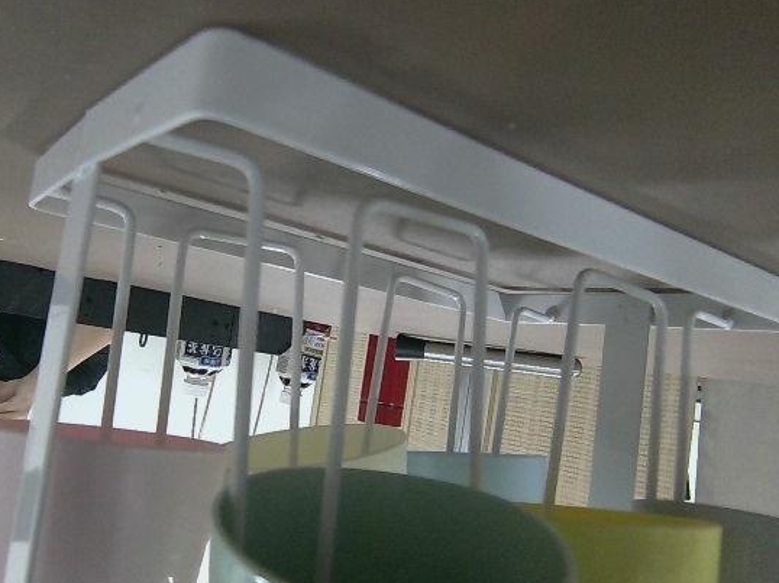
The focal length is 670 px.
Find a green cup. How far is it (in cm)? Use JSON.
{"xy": [446, 567], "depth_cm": 16.0}
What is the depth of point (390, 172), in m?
0.122
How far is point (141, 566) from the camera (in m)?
0.176
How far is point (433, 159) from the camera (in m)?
0.128
